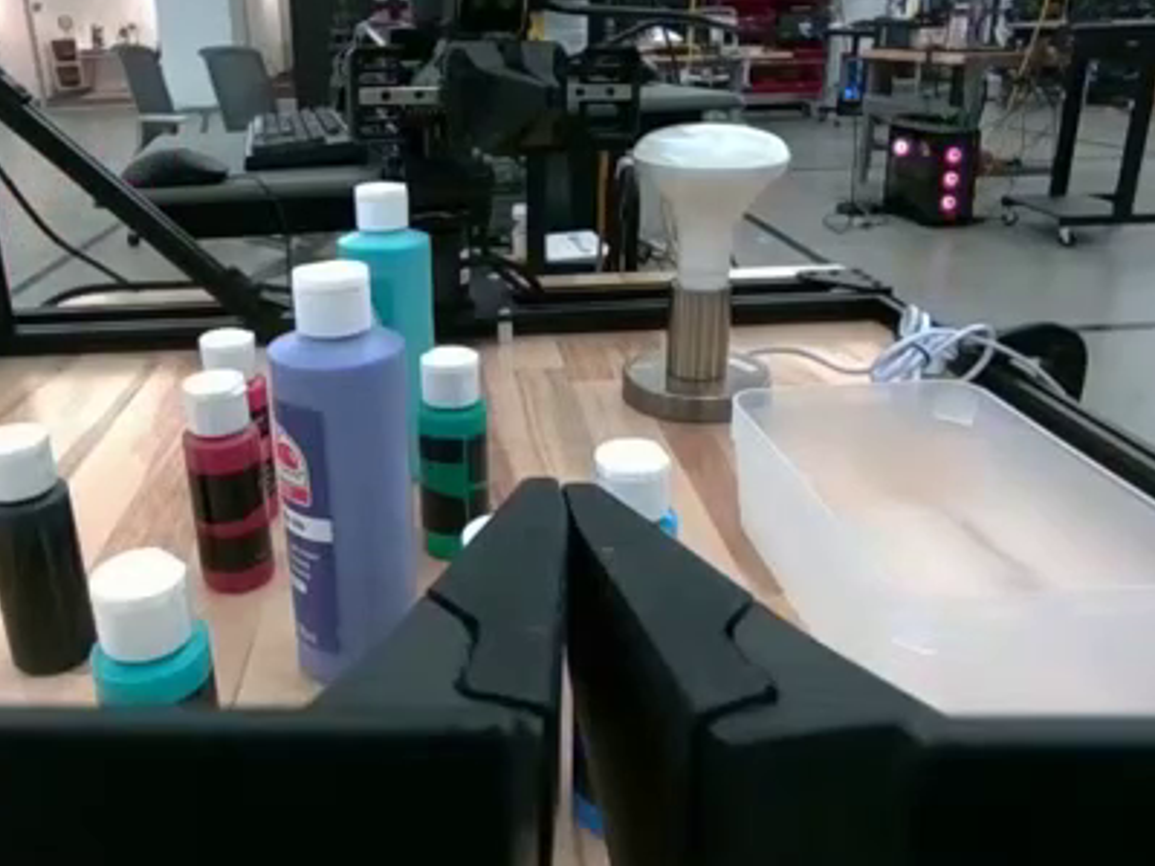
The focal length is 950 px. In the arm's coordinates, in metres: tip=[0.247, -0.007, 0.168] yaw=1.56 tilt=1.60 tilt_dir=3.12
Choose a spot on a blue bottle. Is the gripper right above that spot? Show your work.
Blue bottle: at (337, 357)
Spot straight below the gripper: below the picture
Gap right in the picture: about -0.060 m
Gap up in the picture: about 0.211 m
Picture right, in the arm's axes = (cos(yaw), sin(yaw)) = (cos(1.56), sin(1.56)) = (0.011, 1.000)
Picture up, in the arm's axes = (-sin(yaw), cos(yaw)) = (-1.000, 0.011)
Move = gap right * picture right + gap up * picture up = -0.060 * (0.011, 1.000) + 0.211 * (-1.000, 0.011) = (-0.212, -0.058) m
Goal = tip + move = (0.247, -0.007) + (-0.212, -0.058) = (0.035, -0.065) m
Length of the move = sqrt((-0.212)^2 + (-0.058)^2) = 0.220 m
Lined up (within 0.02 m)? 0.220 >= 0.02, so no
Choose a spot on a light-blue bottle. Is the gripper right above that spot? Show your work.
Light-blue bottle: at (389, 247)
Spot straight below the gripper: below the picture
Gap right in the picture: about -0.056 m
Gap up in the picture: about 0.377 m
Picture right, in the arm's axes = (cos(yaw), sin(yaw)) = (cos(1.56), sin(1.56)) = (0.011, 1.000)
Picture up, in the arm's axes = (-sin(yaw), cos(yaw)) = (-1.000, 0.011)
Move = gap right * picture right + gap up * picture up = -0.056 * (0.011, 1.000) + 0.377 * (-1.000, 0.011) = (-0.378, -0.052) m
Goal = tip + move = (0.247, -0.007) + (-0.378, -0.052) = (-0.131, -0.059) m
Length of the move = sqrt((-0.378)^2 + (-0.052)^2) = 0.382 m
Lined up (within 0.02 m)? 0.382 >= 0.02, so no
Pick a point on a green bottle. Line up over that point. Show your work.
Green bottle: at (453, 415)
Spot straight below the gripper: below the picture
Gap right in the picture: about -0.024 m
Gap up in the picture: about 0.303 m
Picture right, in the arm's axes = (cos(yaw), sin(yaw)) = (cos(1.56), sin(1.56)) = (0.011, 1.000)
Picture up, in the arm's axes = (-sin(yaw), cos(yaw)) = (-1.000, 0.011)
Move = gap right * picture right + gap up * picture up = -0.024 * (0.011, 1.000) + 0.303 * (-1.000, 0.011) = (-0.303, -0.021) m
Goal = tip + move = (0.247, -0.007) + (-0.303, -0.021) = (-0.056, -0.028) m
Length of the move = sqrt((-0.303)^2 + (-0.021)^2) = 0.304 m
Already lined up (within 0.02 m)? 0.304 >= 0.02, so no
